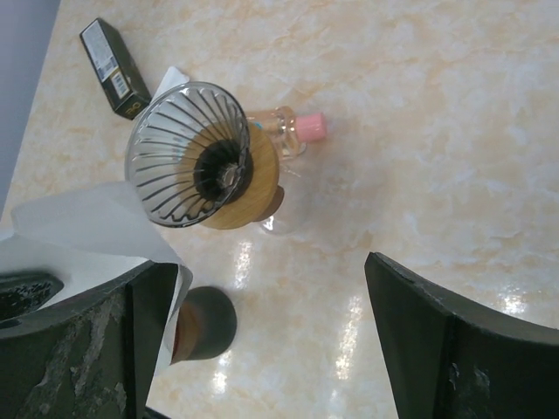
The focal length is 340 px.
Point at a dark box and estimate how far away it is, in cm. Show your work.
Position in the image: (120, 80)
Edges: (98, 77), (133, 59)
Size in the image = sqrt((133 - 98)^2 + (77 - 59)^2) = 39 px
Physical size: about 6.3 cm
Depth = focal length * physical size / size in the image = 340 * 6.3 / 39 = 54.9 cm
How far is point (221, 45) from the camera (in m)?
0.51
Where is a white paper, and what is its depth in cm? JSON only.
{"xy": [88, 236], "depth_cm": 14.7}
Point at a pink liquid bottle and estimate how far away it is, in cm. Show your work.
Position in the image: (290, 131)
Edges: (284, 107), (292, 157)
Size in the image = sqrt((292 - 284)^2 + (157 - 107)^2) = 51 px
Physical size: about 5.9 cm
Depth = focal length * physical size / size in the image = 340 * 5.9 / 51 = 39.3 cm
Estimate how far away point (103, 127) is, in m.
0.58
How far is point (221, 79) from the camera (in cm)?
50.0
